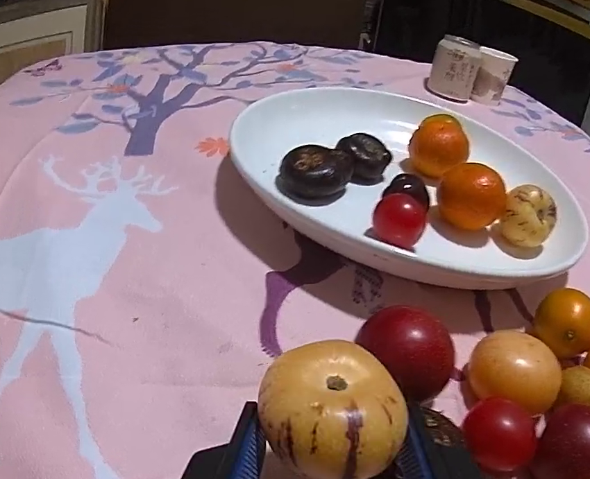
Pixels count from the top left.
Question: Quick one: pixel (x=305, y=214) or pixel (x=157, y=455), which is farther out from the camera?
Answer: Pixel (x=305, y=214) is the farther one.

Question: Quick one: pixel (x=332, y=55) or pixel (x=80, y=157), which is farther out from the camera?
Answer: Pixel (x=332, y=55) is the farther one.

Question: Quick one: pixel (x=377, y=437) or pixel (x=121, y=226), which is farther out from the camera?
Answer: Pixel (x=121, y=226) is the farther one.

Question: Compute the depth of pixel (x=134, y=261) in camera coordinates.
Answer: I'd say 209 mm.

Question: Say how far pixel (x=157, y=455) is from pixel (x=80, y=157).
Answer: It's about 246 mm.

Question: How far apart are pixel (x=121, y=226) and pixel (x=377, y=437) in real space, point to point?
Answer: 193 mm or so.

